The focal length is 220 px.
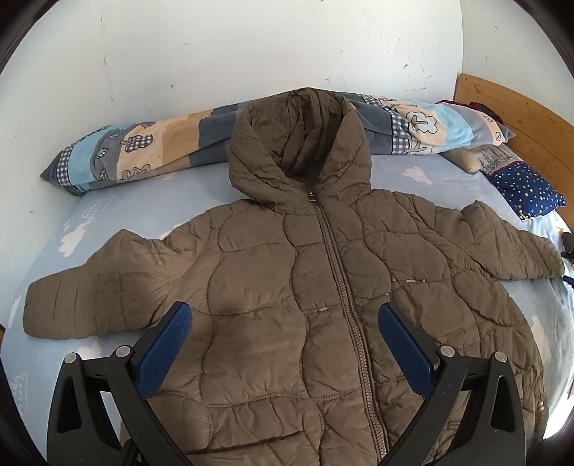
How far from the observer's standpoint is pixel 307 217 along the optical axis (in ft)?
1.129

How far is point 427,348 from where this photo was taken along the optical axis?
0.063 metres

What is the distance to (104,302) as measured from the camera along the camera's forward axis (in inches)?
8.59

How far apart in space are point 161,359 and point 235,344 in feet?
0.438

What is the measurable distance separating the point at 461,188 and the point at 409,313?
1.659 ft

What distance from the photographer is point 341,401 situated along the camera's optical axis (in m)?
0.152

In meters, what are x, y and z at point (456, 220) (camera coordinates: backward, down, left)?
(-0.304, -0.032, -0.305)

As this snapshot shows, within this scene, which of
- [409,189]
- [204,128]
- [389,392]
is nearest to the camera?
[389,392]

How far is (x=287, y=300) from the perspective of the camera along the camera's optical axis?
235mm

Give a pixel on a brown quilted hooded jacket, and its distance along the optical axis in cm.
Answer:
(287, 286), 24.9 cm

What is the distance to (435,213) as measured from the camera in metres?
0.334

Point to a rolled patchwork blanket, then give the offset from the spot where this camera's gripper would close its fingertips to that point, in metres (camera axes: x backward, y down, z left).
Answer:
(150, 151), offset (-0.393, -0.292, 0.389)

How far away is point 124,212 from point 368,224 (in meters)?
0.557

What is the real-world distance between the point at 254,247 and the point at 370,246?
15.8cm

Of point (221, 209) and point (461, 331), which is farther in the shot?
point (221, 209)

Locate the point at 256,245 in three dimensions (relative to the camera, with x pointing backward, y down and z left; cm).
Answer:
(-30.1, 0.9, 3.8)

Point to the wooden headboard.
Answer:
(517, 111)

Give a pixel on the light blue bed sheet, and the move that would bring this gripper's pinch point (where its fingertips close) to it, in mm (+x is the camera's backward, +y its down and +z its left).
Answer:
(143, 200), offset (-355, -135, 366)

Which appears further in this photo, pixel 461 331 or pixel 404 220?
pixel 404 220

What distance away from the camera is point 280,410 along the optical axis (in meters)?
0.148

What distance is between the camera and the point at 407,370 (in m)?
0.070
